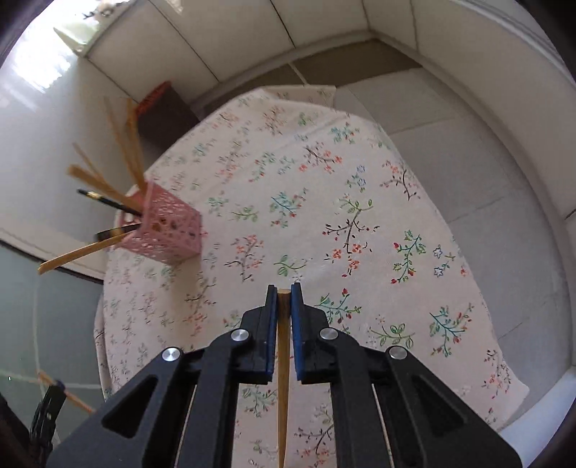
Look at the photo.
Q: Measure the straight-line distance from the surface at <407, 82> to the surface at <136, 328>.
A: around 104.8 centimeters
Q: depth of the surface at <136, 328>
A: around 29.8 centimeters
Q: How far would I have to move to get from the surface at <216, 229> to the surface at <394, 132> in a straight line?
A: around 55.5 centimeters
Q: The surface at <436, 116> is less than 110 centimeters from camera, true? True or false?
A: true
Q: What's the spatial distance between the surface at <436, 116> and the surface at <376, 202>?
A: around 57.2 centimeters
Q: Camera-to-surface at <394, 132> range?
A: around 52.9 centimeters
